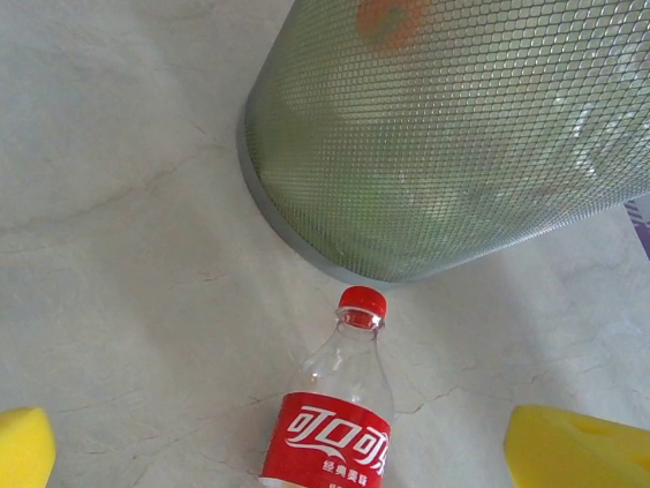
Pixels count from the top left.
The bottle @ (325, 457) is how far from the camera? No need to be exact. Close to 21 cm.
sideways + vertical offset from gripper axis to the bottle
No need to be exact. Jog 2 cm right and 11 cm down.
